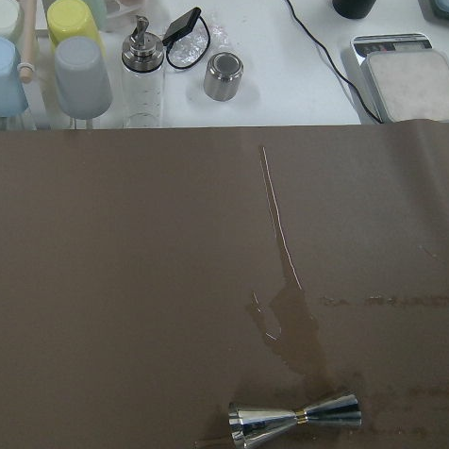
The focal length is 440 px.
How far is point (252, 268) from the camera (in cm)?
50.1
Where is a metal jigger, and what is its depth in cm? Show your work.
Position in the image: (256, 424)
Edge pixels: (230, 426), (360, 415)
Apparent span = sqrt((360 - 230)^2 + (426 - 415)^2) = 130 px
Physical span: about 12.7 cm
Depth = focal length * physical span / apparent span = 440 * 12.7 / 130 = 43.0 cm
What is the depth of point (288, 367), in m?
0.462
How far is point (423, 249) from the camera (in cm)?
51.9
